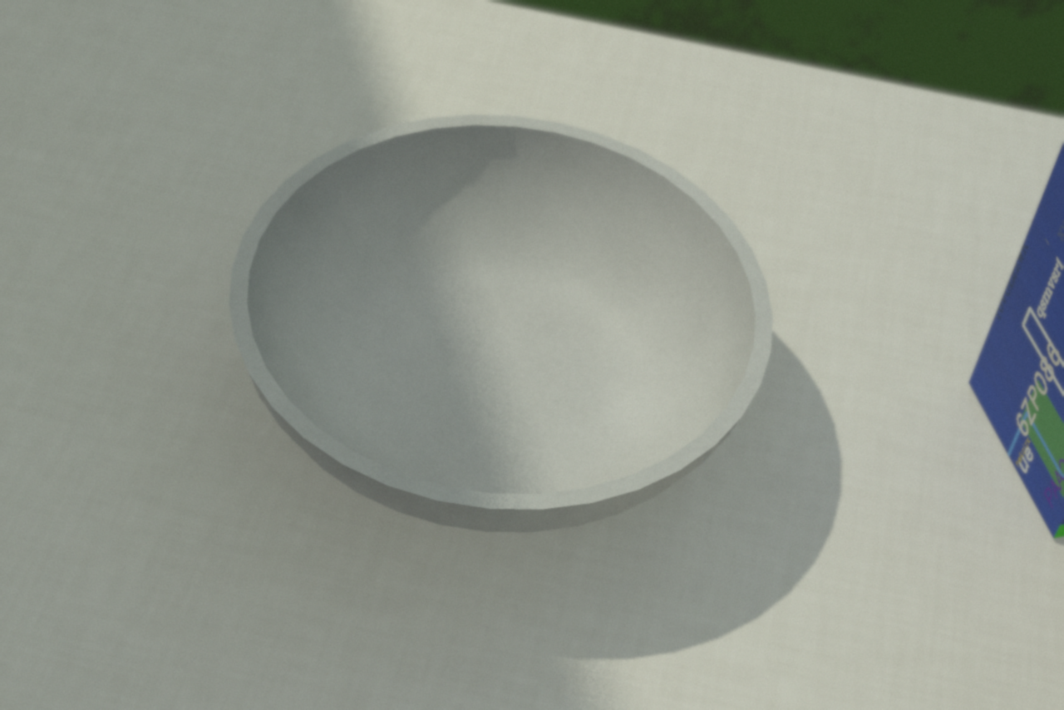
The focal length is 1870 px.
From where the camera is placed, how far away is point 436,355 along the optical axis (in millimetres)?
340

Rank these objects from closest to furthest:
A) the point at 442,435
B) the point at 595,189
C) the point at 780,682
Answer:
the point at 780,682
the point at 442,435
the point at 595,189

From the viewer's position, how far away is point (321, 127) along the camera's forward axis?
0.385 m

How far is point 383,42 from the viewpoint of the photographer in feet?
1.330

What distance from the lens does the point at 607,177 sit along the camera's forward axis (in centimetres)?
34.9

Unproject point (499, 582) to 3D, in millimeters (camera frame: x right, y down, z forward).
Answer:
(-5, 38, 313)

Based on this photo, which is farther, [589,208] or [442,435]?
[589,208]

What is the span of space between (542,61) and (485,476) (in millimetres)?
119

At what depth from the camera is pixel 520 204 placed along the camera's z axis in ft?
1.161

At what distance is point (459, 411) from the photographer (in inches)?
13.06

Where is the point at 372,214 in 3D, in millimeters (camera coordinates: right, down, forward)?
(-30, -26, 347)

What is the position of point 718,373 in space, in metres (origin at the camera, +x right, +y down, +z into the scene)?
(0.033, 0.003, 0.326)

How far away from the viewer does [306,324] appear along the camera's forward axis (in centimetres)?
33.3

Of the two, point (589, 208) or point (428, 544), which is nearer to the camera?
point (428, 544)

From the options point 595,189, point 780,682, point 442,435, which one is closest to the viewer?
point 780,682

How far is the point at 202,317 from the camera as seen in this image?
34.7 centimetres

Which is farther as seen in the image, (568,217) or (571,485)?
(568,217)

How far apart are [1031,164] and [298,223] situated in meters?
0.162

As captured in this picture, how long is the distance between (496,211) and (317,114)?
0.055 meters

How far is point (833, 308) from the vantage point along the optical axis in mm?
363

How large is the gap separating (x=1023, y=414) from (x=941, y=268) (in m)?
0.049

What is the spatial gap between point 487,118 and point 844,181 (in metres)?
0.084
